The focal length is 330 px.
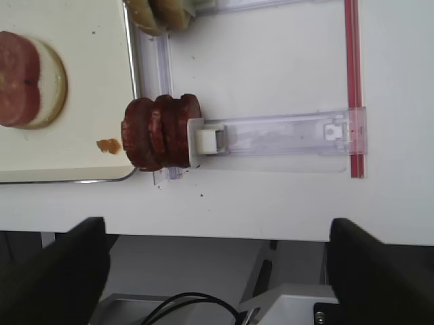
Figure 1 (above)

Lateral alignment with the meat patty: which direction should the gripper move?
Left
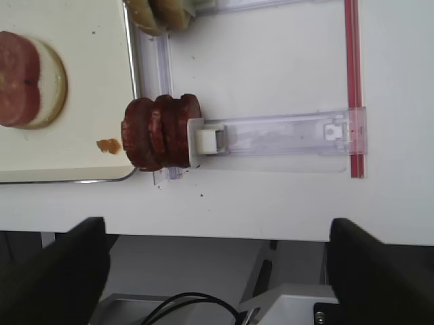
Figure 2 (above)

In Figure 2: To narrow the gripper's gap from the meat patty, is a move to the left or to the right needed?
Left
